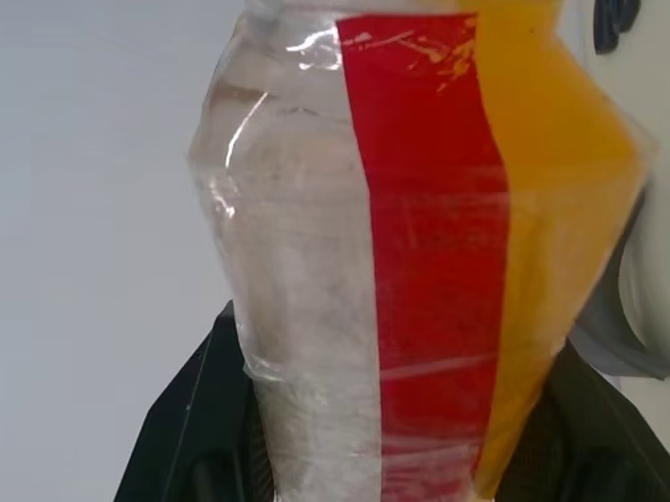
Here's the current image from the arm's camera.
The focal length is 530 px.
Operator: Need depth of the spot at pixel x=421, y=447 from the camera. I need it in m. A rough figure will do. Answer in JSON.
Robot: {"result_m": 0.07}
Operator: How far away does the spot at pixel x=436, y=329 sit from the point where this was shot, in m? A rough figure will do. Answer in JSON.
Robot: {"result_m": 0.06}
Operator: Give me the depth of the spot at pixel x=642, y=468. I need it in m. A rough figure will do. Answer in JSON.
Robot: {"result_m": 0.06}
